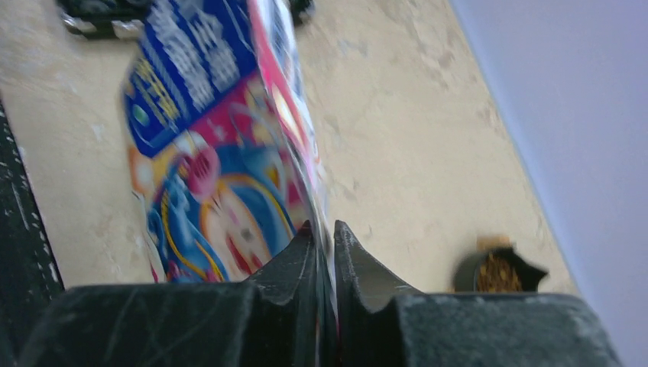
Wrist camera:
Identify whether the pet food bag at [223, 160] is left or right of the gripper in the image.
left

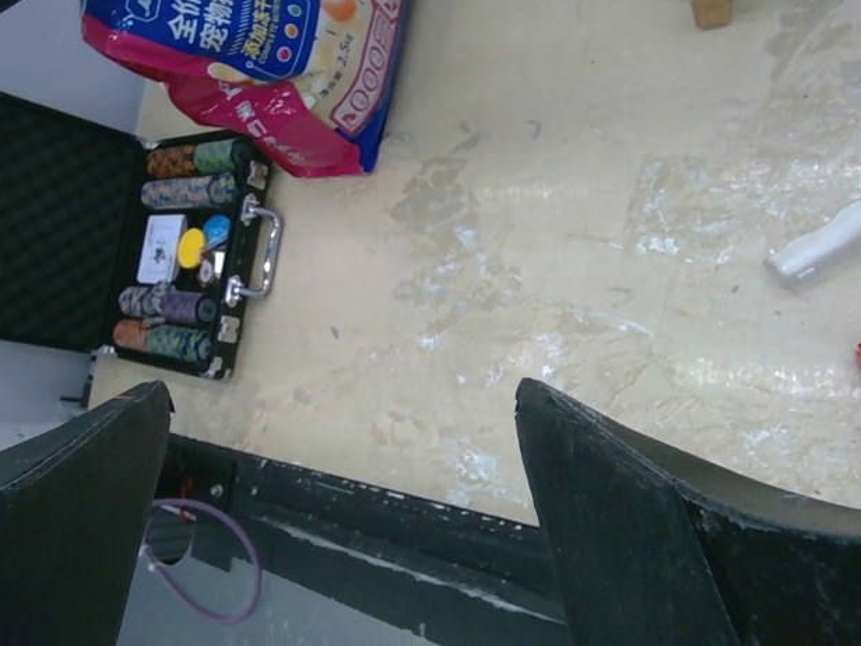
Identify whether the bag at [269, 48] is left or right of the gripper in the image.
left

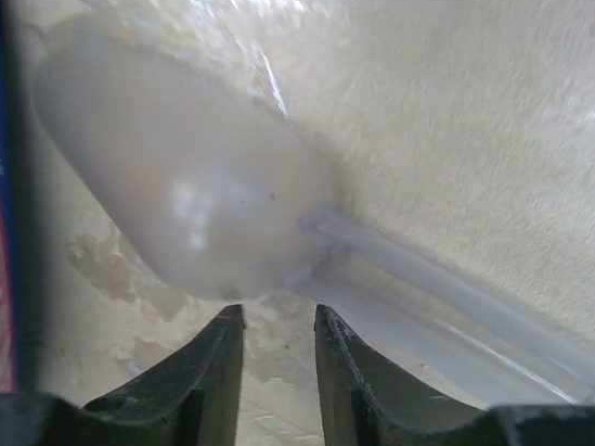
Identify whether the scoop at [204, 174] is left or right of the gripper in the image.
left

